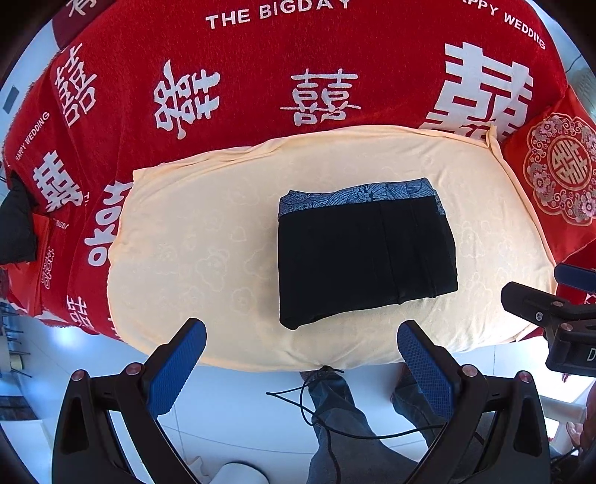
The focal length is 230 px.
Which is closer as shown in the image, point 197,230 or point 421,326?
point 421,326

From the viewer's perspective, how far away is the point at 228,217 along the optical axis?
18.14 inches

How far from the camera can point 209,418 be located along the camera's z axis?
0.767 m

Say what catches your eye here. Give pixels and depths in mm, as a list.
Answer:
- cream cloth (194, 245): 445 mm
- folded black pants (365, 260): 339 mm

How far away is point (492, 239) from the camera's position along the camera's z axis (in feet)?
1.182

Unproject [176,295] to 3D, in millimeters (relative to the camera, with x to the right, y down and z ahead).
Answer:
(-252, 86, 416)

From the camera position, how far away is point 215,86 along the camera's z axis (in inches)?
15.39

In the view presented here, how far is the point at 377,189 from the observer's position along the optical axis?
345mm

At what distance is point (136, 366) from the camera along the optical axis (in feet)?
0.224

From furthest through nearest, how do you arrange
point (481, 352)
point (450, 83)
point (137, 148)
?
point (481, 352) → point (137, 148) → point (450, 83)

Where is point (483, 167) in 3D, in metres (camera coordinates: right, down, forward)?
(0.480, -0.226, 0.426)

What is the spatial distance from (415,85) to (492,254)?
40.0 cm

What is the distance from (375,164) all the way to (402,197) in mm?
163

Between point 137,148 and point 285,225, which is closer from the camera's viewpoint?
point 285,225

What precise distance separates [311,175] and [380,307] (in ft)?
0.998

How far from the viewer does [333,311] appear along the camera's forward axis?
1.146ft

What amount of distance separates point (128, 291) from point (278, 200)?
41.4 centimetres

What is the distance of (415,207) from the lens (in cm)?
32.9
